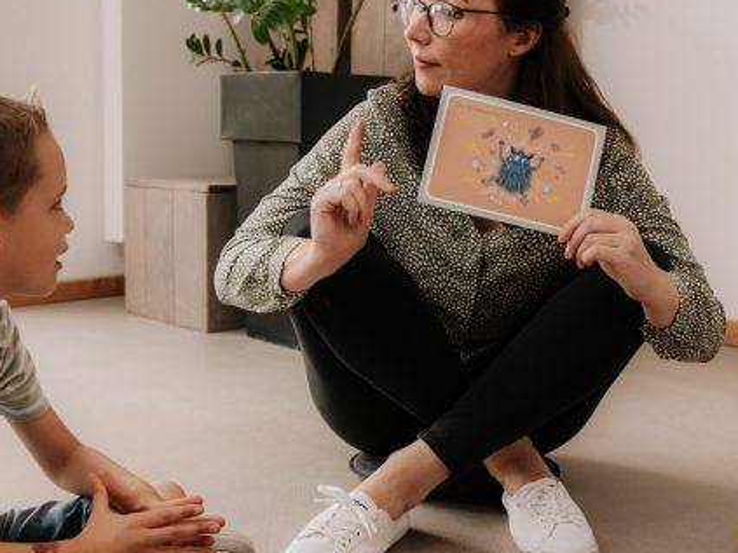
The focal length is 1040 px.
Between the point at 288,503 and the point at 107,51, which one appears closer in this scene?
the point at 288,503

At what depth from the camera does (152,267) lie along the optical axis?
293 centimetres

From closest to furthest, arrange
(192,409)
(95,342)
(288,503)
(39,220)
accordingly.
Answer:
(39,220), (288,503), (192,409), (95,342)

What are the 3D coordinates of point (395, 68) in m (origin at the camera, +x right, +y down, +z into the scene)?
(0.07, -0.56, 2.84)

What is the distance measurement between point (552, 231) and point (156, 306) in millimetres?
1738

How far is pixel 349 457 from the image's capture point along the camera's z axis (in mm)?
1743

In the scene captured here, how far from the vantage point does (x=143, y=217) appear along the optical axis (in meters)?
2.98

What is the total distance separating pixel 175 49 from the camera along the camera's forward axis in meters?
3.18

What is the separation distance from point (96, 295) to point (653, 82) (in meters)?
1.75

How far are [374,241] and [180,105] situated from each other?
1.86 m

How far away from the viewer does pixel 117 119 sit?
3078 millimetres

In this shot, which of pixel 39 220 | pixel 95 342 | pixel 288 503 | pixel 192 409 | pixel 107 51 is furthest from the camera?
pixel 107 51

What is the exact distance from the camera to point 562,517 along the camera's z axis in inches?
53.6

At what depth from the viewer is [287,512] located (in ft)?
4.87

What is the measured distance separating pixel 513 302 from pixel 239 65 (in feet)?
5.89

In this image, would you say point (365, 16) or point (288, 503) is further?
point (365, 16)

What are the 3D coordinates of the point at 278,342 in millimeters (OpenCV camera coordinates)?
(-231, 169, 2647)

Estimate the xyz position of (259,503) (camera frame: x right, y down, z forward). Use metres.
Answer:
(-0.16, 0.33, 1.51)

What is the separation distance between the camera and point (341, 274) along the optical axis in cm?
138

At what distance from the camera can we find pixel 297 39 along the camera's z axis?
2907 millimetres

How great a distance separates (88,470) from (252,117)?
165 cm

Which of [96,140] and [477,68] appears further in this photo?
[96,140]

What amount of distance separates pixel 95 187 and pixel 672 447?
196 centimetres
